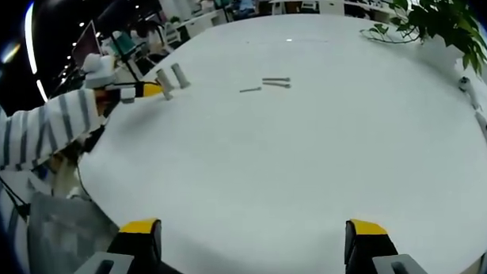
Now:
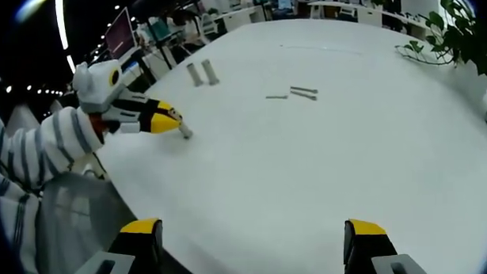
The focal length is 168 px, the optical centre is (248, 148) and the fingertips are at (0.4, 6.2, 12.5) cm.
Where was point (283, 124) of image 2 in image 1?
[261, 114]
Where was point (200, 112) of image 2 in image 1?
[176, 116]
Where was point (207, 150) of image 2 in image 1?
[188, 150]
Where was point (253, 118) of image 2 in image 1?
[229, 113]
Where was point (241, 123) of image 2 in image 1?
[219, 120]
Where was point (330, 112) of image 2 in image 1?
[306, 99]
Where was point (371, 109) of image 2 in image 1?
[346, 90]
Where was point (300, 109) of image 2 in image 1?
[275, 99]
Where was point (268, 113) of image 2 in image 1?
[244, 107]
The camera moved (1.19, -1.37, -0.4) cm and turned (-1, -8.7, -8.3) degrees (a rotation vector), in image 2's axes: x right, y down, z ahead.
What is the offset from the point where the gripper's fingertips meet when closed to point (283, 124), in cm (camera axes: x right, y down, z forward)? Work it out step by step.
Same point in image 1: (261, 114)
Lens distortion: too large to triangulate
Depth ≈ 24.0 cm
Right of the camera ≈ 5.2 cm
Down from the camera ≈ -3.5 cm
Offset = (right, down, depth) − fingertips = (5.2, -3.5, 24.0) − (0.4, 6.2, 12.5) = (4.8, -9.7, 11.5) cm
If I closed now, would that point be between the fingertips? no
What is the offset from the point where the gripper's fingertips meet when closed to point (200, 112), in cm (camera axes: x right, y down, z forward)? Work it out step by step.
Same point in image 1: (176, 116)
Lens distortion: small
With the camera's turn undone = (176, 116) rotated by (1, 8.7, 8.3) degrees = (209, 107)
Disparity in x = 209 − 200 = 9 px, too small to triangulate
Depth ≈ 32.4 cm
Right of the camera ≈ -9.5 cm
Down from the camera ≈ -7.2 cm
Offset = (right, down, depth) − fingertips = (-9.5, -7.2, 32.4) − (0.4, 6.2, 12.5) = (-9.9, -13.4, 19.9) cm
If I closed now, would that point be between the fingertips? no
